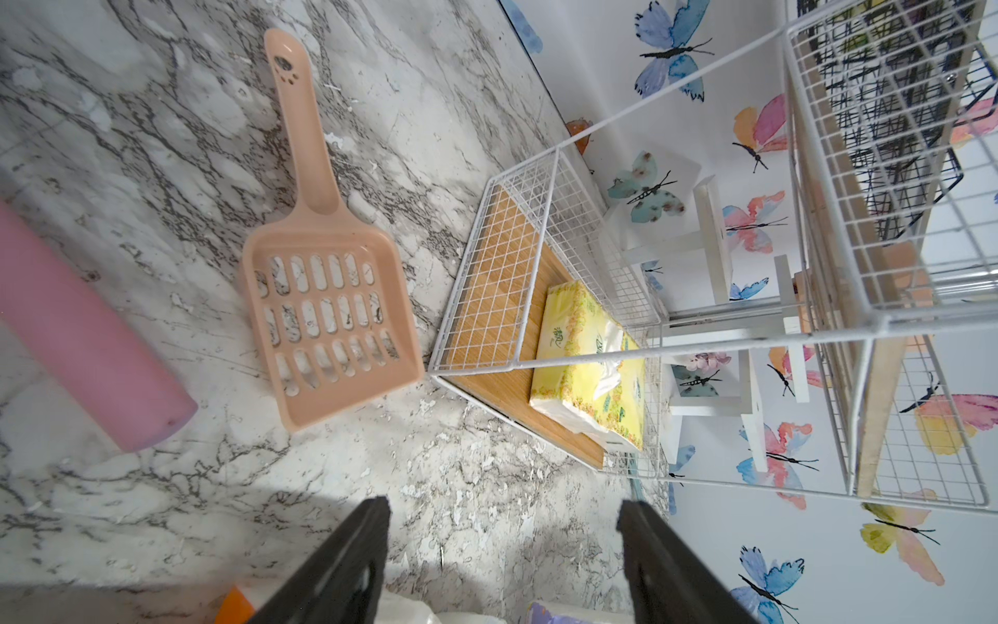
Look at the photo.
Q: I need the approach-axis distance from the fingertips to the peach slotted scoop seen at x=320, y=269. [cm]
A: Approx. 13.4 centimeters.
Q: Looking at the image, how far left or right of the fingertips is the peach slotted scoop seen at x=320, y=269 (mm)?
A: Left: 108 millimeters.
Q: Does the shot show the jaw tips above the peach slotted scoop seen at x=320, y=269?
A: No.
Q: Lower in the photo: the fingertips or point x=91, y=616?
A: Point x=91, y=616.
